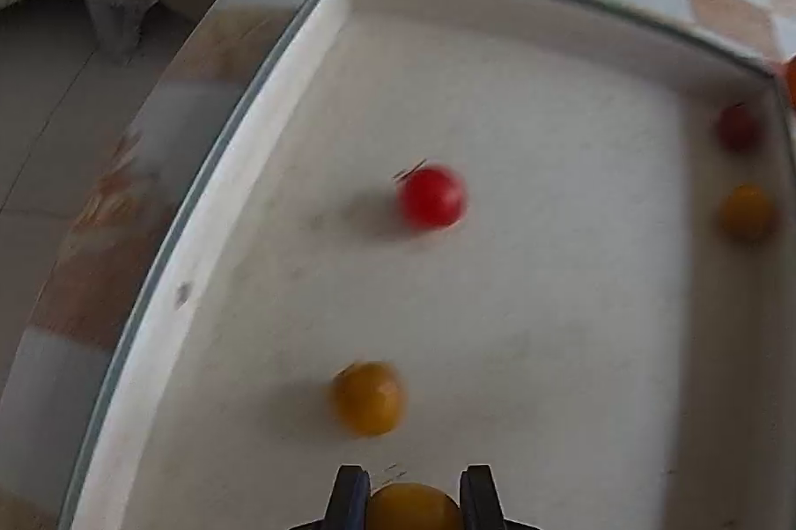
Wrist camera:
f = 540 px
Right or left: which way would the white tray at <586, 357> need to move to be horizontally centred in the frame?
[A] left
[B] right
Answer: A
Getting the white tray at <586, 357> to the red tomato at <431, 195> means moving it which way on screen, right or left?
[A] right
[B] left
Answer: B
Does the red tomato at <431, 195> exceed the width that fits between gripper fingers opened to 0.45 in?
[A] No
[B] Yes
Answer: B
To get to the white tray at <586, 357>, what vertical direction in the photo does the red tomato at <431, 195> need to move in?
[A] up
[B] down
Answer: B
